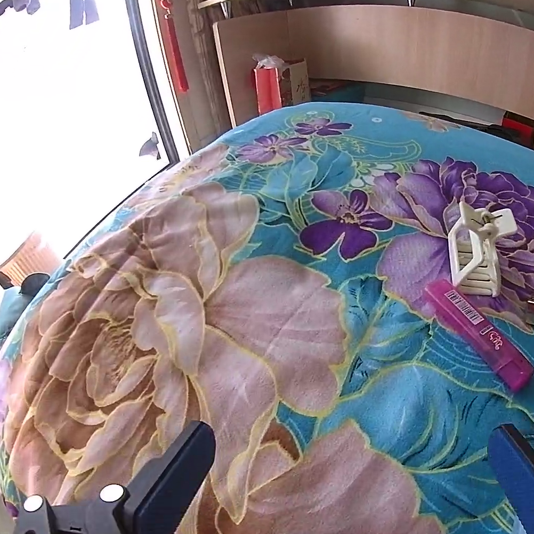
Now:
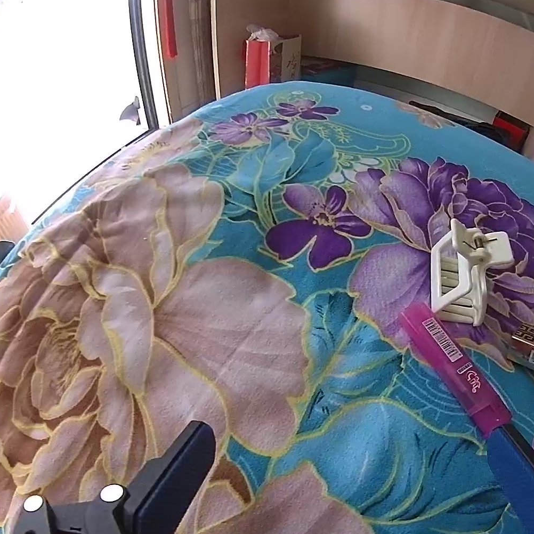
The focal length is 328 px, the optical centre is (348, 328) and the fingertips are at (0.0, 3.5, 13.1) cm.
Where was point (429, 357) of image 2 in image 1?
[454, 324]
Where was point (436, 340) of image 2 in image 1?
[458, 308]
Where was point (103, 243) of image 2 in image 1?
[151, 253]
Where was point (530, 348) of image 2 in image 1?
out of view
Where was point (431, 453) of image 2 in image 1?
[463, 407]
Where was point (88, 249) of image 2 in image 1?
[136, 258]
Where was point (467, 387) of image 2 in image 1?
[490, 345]
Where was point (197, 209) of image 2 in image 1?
[235, 218]
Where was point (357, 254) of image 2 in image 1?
[382, 244]
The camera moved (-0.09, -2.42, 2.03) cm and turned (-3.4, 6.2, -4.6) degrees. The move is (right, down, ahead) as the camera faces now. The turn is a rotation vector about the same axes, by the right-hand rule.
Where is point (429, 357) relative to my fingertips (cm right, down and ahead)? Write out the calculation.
In image 1: (454, 324)
Lens distortion: small
Without the rotation = (454, 324) rotated by (3.4, -6.2, 4.6) degrees = (417, 312)
Parallax in y = 312 - 357 = -45 px
Pixels from centre = 312 - 328 = -16 px
Depth = (focal length * move down - pixels from centre * move ahead) / parallax = (328 * (-2.42) - (-16) * 2.03) / (-45) = (-793.76 - (-32.48)) / (-45) = -761.28 / (-45) = 16.9 cm
Right of the camera = (x - centre x) * depth / focal length = (429 - 348) * 16.9 / 328 = 4.2 cm
Down from the camera = (y - centre y) * depth / focal length = (357 - 328) * 16.9 / 328 = 1.5 cm
From the fingertips = (right, down, depth) - fingertips = (4.2, 1.5, 16.9) - (0.0, 3.5, 13.1) = (4.2, -2.0, 3.8) cm
If I closed now, would that point be between the fingertips? no
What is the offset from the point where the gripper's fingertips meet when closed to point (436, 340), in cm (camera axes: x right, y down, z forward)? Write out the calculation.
In image 1: (458, 308)
Lens distortion: small
Without the rotation = (458, 308) rotated by (3.4, -6.2, 4.6) degrees = (422, 297)
Parallax in y = 297 - 340 = -43 px
Pixels from centre = 297 - 328 = -31 px
Depth = (focal length * move down - pixels from centre * move ahead) / parallax = (328 * (-2.42) - (-31) * 2.03) / (-43) = (-793.76 - (-62.93)) / (-43) = -730.83 / (-43) = 17.0 cm
Right of the camera = (x - centre x) * depth / focal length = (436 - 348) * 17.0 / 328 = 4.6 cm
Down from the camera = (y - centre y) * depth / focal length = (340 - 328) * 17.0 / 328 = 0.6 cm
From the fingertips = (right, down, depth) - fingertips = (4.6, 0.6, 17.0) - (0.0, 3.5, 13.1) = (4.6, -2.9, 3.9) cm
If I closed now, would that point be between the fingertips? no
